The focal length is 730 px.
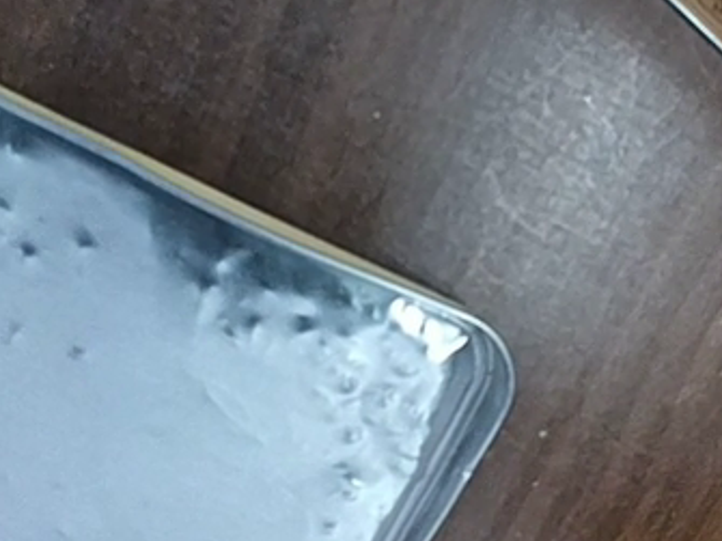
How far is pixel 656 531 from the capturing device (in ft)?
0.694

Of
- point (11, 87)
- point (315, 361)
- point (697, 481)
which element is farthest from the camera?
point (697, 481)

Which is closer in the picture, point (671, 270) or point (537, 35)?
point (537, 35)

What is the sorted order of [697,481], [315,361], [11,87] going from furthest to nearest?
[697,481]
[315,361]
[11,87]

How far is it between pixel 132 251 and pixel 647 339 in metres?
0.135

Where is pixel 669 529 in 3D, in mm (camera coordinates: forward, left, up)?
(212, -98, -87)

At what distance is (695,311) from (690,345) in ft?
0.035

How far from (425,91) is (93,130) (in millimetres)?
75

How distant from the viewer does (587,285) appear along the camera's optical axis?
0.180 meters

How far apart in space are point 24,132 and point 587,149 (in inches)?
5.18

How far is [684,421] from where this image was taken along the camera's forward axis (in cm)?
19.9

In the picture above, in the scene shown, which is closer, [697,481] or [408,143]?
[408,143]

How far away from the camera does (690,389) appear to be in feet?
0.641

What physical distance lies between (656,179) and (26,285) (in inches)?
6.18

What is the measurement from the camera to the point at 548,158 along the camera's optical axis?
0.551 feet

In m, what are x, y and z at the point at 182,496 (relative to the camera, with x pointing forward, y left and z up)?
(0.181, 0.048, -0.058)

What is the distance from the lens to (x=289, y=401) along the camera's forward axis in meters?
0.176

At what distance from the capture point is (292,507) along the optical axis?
0.186 metres

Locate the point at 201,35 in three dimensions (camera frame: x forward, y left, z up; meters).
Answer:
(0.150, 0.036, 0.050)

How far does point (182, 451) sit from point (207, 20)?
0.103m

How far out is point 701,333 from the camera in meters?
0.190

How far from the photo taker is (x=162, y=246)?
0.160m
